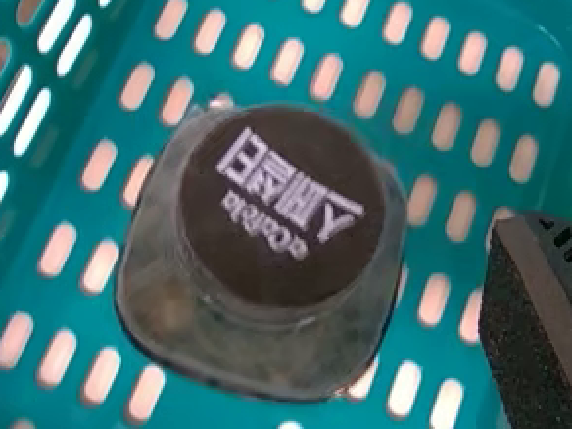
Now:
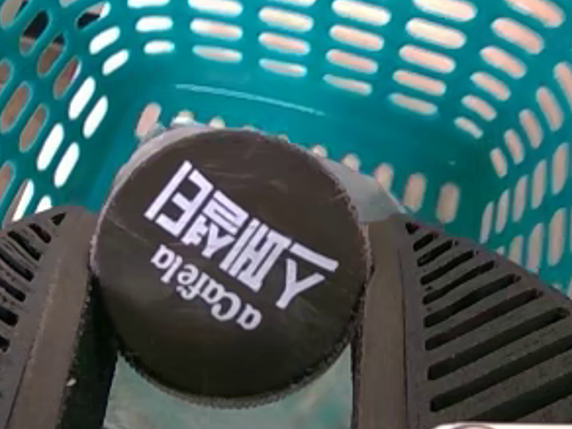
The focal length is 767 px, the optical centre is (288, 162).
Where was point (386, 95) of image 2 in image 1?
out of view
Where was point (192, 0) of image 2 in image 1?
out of view
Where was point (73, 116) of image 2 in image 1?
out of view
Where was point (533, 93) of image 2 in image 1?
out of view
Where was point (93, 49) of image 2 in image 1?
out of view
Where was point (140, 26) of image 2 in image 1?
out of view
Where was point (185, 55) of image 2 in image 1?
out of view
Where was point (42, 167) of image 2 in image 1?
out of view
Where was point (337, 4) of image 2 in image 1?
out of view
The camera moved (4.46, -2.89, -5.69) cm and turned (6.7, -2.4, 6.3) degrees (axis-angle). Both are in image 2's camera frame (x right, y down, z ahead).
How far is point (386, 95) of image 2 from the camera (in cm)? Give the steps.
Same point in image 1: out of view, so can't triangulate
Estimated depth: about 38.2 cm
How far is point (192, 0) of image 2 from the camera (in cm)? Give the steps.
Same point in image 1: out of view, so can't triangulate
Estimated depth: about 36.1 cm
